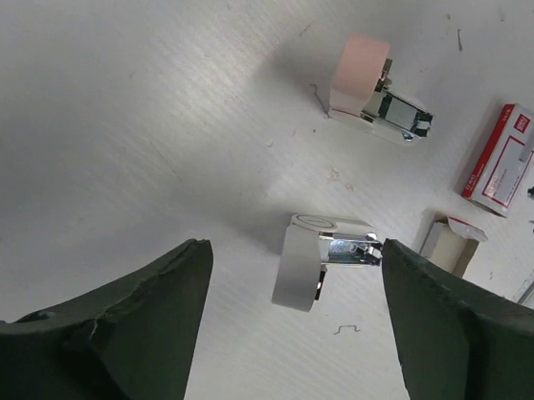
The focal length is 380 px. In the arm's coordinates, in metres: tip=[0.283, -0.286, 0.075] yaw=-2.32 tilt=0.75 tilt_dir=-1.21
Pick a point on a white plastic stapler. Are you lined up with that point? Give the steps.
White plastic stapler: pixel (318, 259)
Spot straight below the gripper: (294, 246)
Offset right in the picture ≈ 0.006 m
Offset up in the picture ≈ -0.002 m
Picture right, in the arm's axes = (cos(yaw), sin(yaw)) = (cos(-2.32), sin(-2.32)) = (-0.681, -0.732)
Picture up, in the arm's axes = (-sin(yaw), cos(yaw)) = (0.732, -0.681)
Move = offset right · picture right + offset up · picture up = 0.006 · (-0.681, -0.732) + (-0.002) · (0.732, -0.681) = (-0.006, -0.003) m
Goal = tip + move = (0.283, -0.286) + (-0.006, -0.003) = (0.277, -0.289) m
Length of the move = √((-0.006)² + (-0.003)²) = 0.007 m
Lined up (within 0.02 m)? 0.007 < 0.02, so yes
